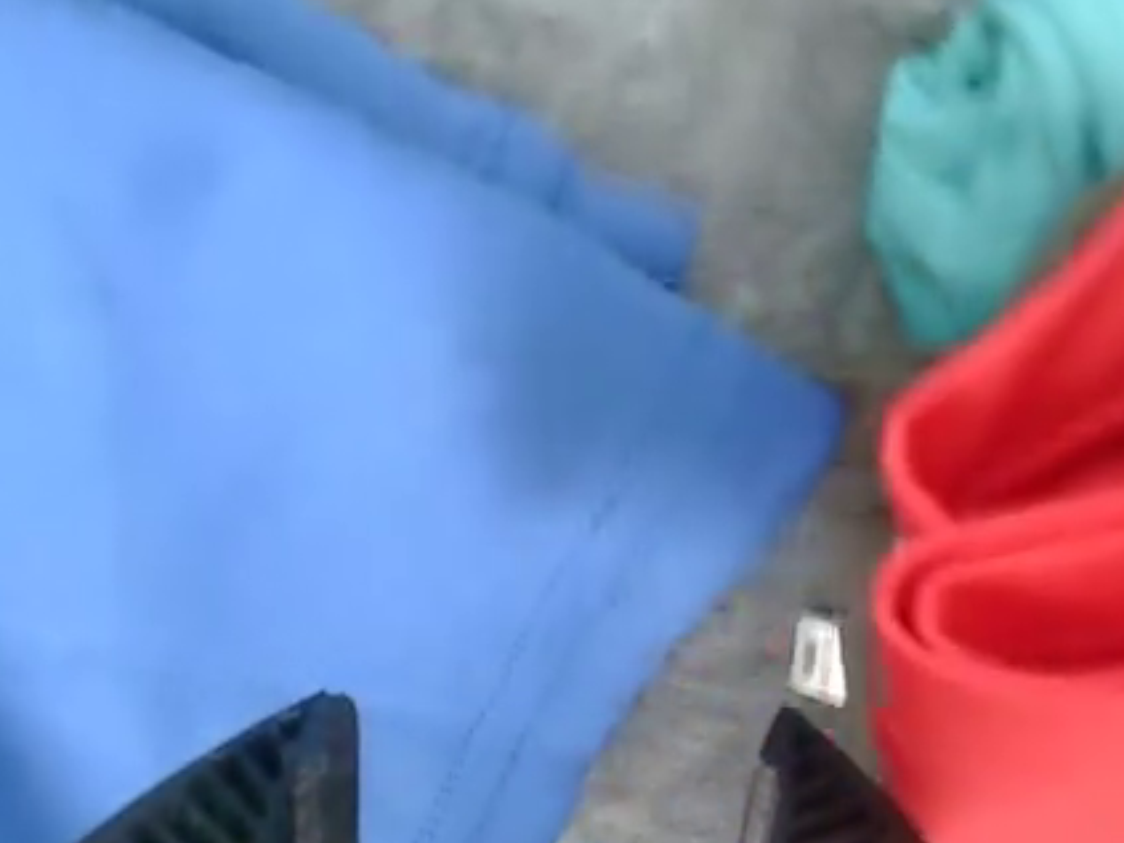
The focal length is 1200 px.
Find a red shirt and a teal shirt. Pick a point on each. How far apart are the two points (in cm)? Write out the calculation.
Red shirt: pixel (1074, 700), depth ≈ 8.9 cm
Teal shirt: pixel (1048, 115), depth ≈ 12.6 cm
Offset in the image plane ≈ 5.8 cm
Depth offset = 12.6 - 8.9 = 3.7 cm
Distance = √(offset in the image plane² + depth offset²) = √(5.8² + 3.7²) = 6.9 cm
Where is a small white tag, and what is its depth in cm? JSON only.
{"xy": [822, 660], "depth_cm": 18.9}
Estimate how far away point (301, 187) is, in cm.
15.7
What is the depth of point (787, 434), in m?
0.170
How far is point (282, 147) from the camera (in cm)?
15.5
